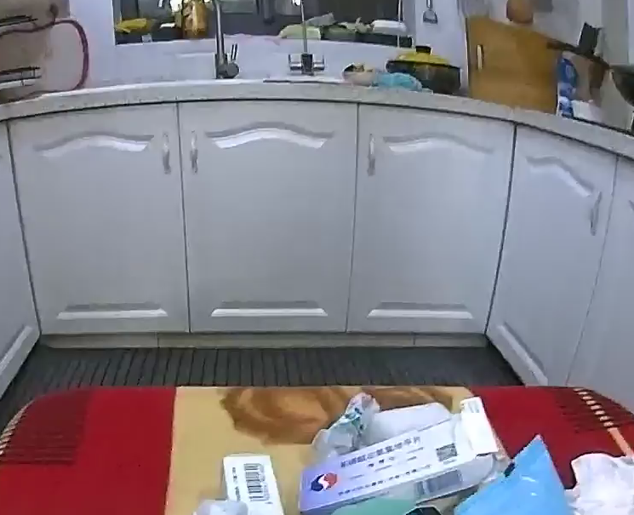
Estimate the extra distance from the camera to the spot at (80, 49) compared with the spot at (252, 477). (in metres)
roughly 1.38 meters
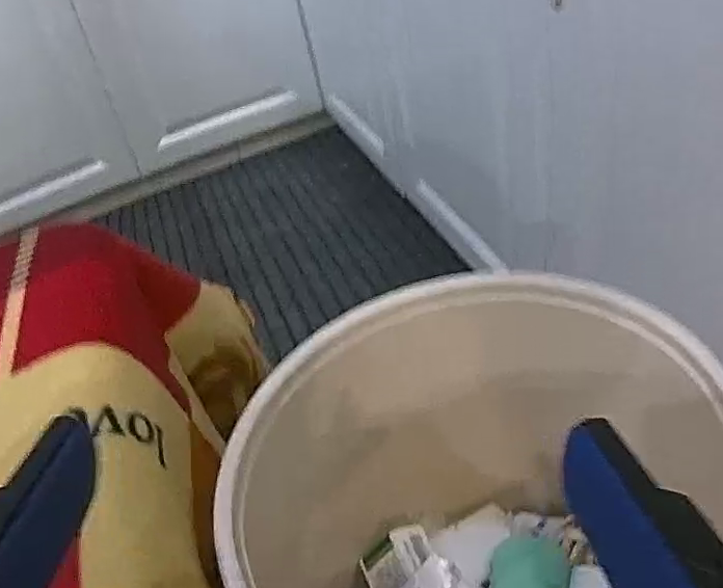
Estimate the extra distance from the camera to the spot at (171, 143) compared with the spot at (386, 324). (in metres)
roughly 1.02 meters
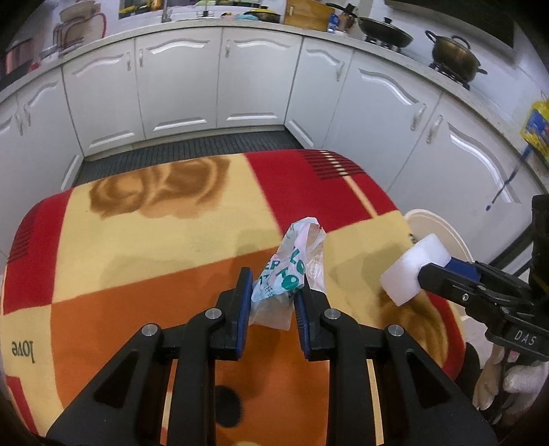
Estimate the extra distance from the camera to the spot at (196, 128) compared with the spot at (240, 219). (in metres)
roughly 0.93 meters
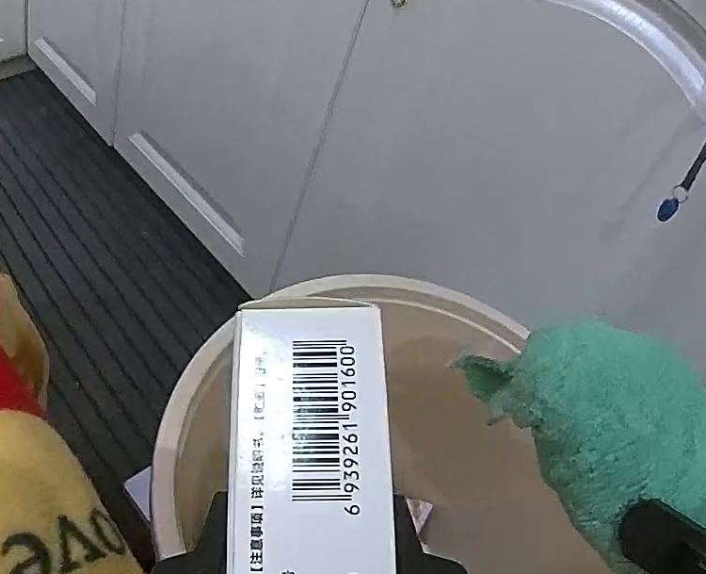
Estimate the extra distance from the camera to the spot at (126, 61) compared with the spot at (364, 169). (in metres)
roughly 0.25 meters
